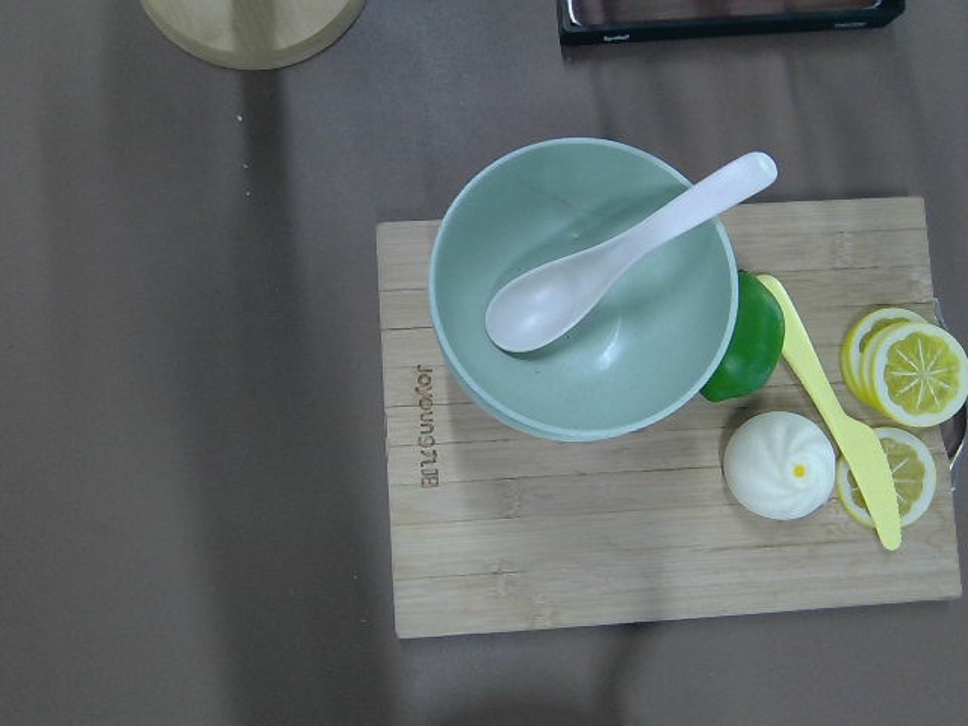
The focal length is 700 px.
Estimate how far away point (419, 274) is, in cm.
40.7
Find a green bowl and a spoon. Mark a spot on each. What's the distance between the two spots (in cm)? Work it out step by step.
Green bowl: pixel (555, 197), depth ~ 34.4 cm
Spoon: pixel (542, 303), depth ~ 34.2 cm
Difference in the image plane ~ 5.3 cm
Depth difference = 34.4 - 34.2 = 0.2 cm
Total distance = sqrt(difference in the image plane**2 + depth difference**2) = sqrt(5.3**2 + 0.2**2) = 5.3 cm
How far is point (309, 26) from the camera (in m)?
0.42
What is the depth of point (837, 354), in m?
0.41
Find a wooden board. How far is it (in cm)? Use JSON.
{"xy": [525, 533], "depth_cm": 40.0}
